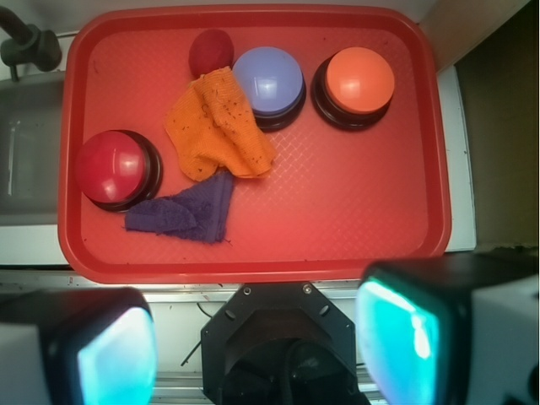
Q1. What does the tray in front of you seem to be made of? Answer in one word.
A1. Plastic

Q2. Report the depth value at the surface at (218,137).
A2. 273 millimetres

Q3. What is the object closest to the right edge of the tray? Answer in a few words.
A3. an orange push button

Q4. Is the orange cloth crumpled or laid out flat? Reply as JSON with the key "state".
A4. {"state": "crumpled"}

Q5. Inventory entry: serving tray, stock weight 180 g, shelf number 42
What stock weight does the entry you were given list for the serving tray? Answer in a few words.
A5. 180 g

